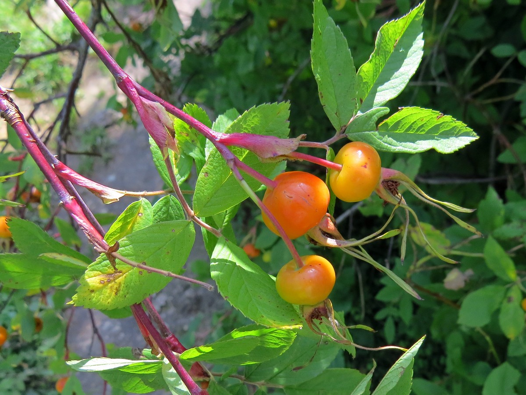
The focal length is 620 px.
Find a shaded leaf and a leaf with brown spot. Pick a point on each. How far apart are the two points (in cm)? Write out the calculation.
Shaded leaf: pixel (250, 287), depth ~ 12.6 cm
Leaf with brown spot: pixel (130, 278), depth ~ 12.6 cm
Offset across the image ~ 2.4 cm
Depth offset = 12.6 - 12.6 = 0.0 cm
Distance = sqrt(offset across the image**2 + depth offset**2) = sqrt(2.4**2 + 0.0**2) = 2.4 cm
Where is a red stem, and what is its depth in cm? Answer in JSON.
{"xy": [315, 160], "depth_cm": 11.4}
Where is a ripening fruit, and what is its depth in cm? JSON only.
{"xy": [296, 202], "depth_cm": 11.4}
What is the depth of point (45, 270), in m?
0.157
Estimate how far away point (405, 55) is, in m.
0.136
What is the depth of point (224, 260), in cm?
13.0
